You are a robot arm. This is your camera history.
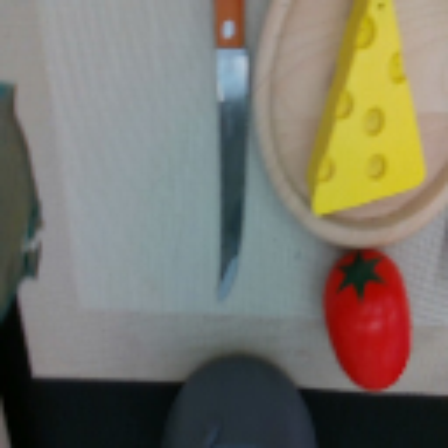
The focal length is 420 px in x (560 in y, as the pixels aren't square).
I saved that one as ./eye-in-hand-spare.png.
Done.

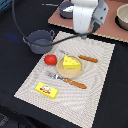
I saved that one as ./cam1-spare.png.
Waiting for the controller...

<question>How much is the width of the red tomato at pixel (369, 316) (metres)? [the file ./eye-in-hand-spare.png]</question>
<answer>Around 0.045 meters, I'd say.</answer>
